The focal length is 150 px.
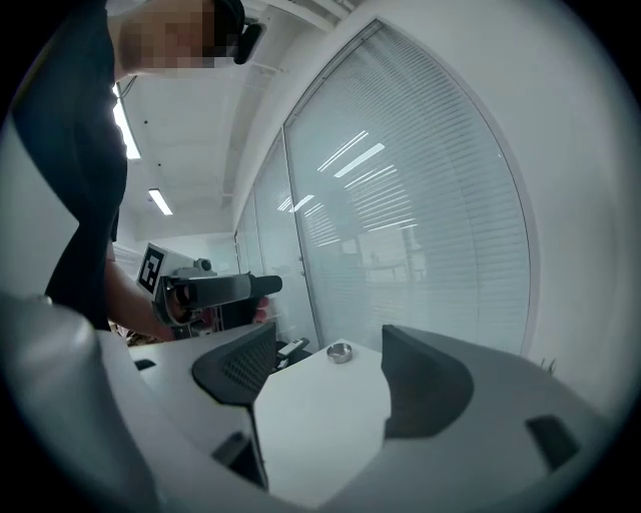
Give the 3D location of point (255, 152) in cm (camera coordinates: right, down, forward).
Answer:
(-90.7, -132.4, 170.5)

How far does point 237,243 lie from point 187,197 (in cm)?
181.9

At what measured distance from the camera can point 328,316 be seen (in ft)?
2.97

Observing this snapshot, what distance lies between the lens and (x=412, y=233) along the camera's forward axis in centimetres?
46.9

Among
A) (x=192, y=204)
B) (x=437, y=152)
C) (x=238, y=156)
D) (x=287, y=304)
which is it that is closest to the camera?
(x=437, y=152)

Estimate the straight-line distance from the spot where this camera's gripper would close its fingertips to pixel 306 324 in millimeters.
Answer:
1118

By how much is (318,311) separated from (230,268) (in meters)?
4.01

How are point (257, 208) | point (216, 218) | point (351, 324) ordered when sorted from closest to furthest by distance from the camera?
point (351, 324), point (257, 208), point (216, 218)

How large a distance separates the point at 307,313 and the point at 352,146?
1065 millimetres

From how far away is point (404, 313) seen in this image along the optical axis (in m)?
0.52

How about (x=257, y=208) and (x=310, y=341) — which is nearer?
(x=310, y=341)

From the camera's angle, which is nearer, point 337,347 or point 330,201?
point 337,347

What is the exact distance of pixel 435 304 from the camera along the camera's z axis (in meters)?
0.42

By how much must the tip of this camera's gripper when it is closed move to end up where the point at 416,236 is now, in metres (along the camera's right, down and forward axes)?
(0.314, -0.104, 0.352)

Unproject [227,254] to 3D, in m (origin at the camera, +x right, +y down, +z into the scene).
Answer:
(-2.808, 0.083, 3.990)

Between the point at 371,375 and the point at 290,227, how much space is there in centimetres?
101.1

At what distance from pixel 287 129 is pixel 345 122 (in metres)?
0.71

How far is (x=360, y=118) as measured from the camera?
1.772 feet

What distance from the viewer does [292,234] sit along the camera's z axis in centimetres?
110.9

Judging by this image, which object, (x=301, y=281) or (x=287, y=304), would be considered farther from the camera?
(x=287, y=304)

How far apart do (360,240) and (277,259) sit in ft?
3.20

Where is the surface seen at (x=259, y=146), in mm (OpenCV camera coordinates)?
(-793, -1305, 1570)

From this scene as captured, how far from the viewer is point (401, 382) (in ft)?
0.20

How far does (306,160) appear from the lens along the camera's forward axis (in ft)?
2.91

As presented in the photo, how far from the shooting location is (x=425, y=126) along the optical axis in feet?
1.16

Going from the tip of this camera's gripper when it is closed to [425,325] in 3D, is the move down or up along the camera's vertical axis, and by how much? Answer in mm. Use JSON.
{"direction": "down", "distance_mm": 208}

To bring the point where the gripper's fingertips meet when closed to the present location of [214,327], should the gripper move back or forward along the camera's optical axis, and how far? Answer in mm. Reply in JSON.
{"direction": "forward", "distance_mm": 51}
